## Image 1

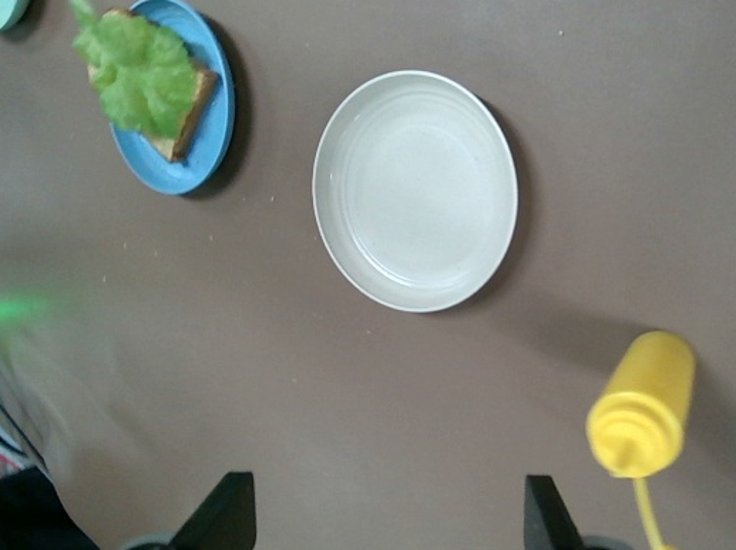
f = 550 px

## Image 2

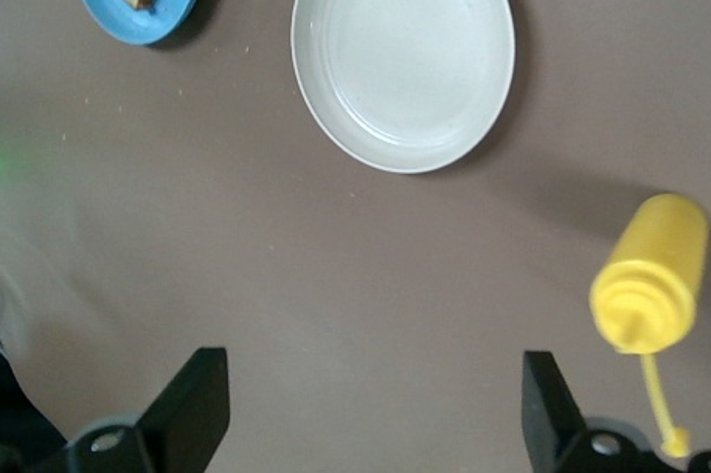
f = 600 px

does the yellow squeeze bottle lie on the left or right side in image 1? Right
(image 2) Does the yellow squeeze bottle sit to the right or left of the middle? Right
